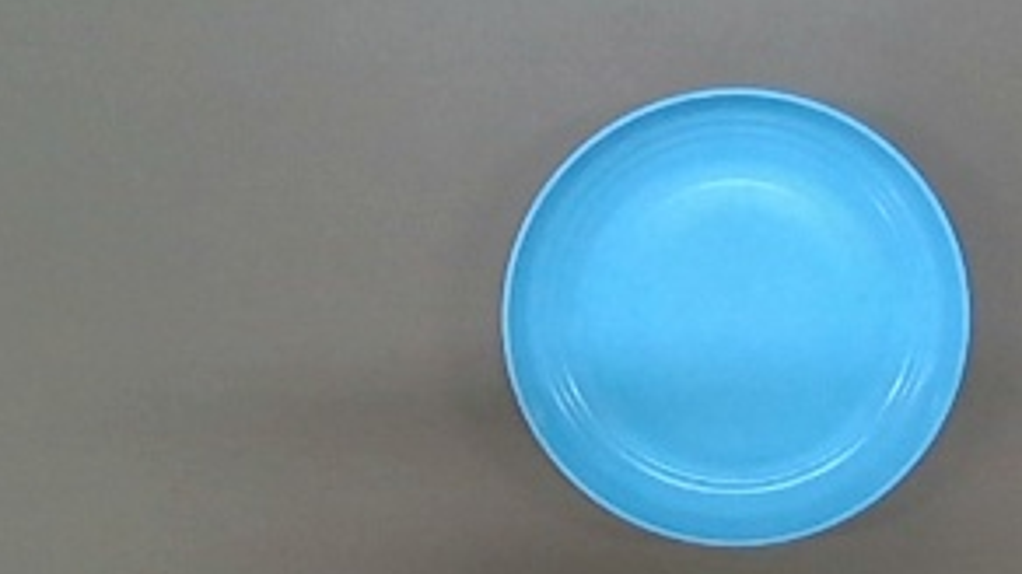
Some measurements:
Determine whether the blue plate located at (x=740, y=316) is narrower than 0.3 m.
a: No
b: Yes
Answer: b
How far off is the blue plate located at (x=740, y=316) from whoever took this picture?
a: 0.08 m
b: 0.59 m
c: 0.30 m
d: 0.15 m
Answer: b
